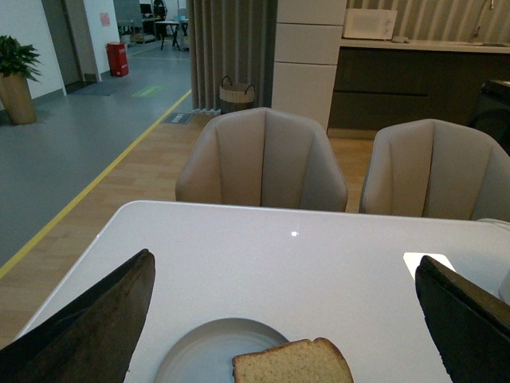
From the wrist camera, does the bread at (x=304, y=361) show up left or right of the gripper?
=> right
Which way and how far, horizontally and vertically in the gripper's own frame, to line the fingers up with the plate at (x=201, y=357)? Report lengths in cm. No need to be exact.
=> left by 8 cm, down by 34 cm
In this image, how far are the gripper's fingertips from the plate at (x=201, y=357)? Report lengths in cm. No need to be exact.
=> 39 cm
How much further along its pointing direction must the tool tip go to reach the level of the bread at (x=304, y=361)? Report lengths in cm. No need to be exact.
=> 16 cm
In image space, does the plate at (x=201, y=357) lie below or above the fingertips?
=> below
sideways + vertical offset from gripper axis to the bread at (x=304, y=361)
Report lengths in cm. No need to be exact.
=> right by 5 cm, down by 30 cm
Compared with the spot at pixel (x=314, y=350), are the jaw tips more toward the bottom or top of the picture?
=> top
